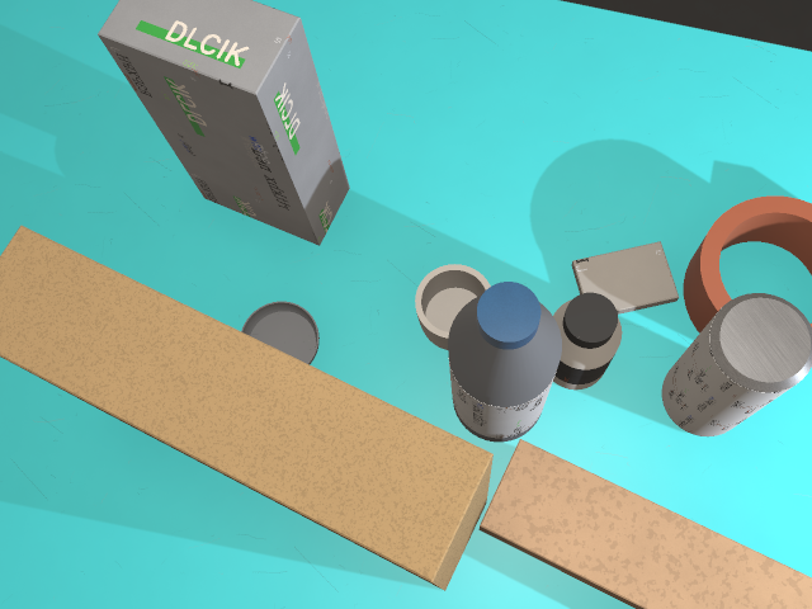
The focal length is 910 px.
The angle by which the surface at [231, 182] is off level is 90 deg.
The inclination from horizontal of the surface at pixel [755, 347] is 0 deg.
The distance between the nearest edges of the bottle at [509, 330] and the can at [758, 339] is 75mm.
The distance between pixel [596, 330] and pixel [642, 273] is 111mm.
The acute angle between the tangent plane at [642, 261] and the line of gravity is 90 deg.
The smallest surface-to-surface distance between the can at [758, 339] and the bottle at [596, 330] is 37mm.
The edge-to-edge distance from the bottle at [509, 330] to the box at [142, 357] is 36mm.
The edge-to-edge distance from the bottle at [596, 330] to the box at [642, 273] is 6mm.
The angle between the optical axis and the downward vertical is 19 deg.
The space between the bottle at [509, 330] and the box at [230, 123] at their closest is 134mm.
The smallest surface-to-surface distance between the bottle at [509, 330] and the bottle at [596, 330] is 6mm.
